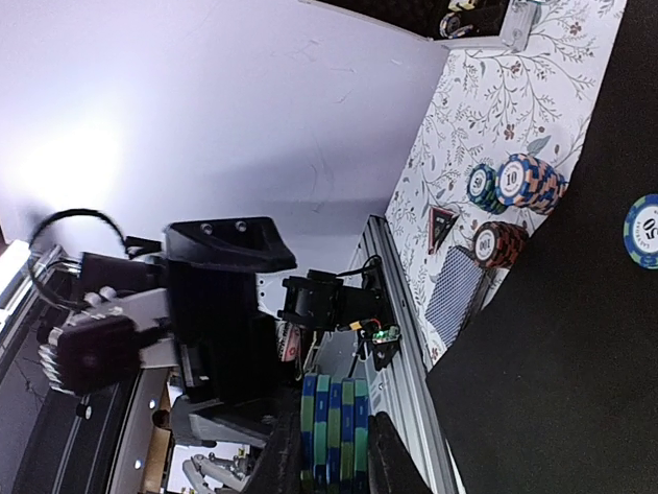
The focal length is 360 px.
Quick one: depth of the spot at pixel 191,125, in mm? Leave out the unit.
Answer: 584
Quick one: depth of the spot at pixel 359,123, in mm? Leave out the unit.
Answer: 605
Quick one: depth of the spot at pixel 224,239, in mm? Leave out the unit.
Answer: 182
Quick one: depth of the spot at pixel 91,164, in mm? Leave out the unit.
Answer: 603
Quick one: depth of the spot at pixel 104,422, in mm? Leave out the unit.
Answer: 3838
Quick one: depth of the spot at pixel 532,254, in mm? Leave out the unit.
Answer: 253
